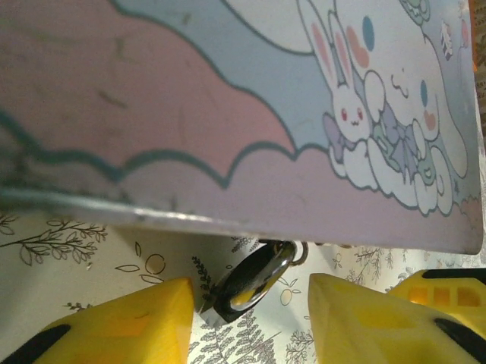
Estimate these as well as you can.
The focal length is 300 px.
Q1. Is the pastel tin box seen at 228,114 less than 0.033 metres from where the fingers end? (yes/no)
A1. No

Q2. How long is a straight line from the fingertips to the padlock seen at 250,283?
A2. Roughly 0.2 centimetres

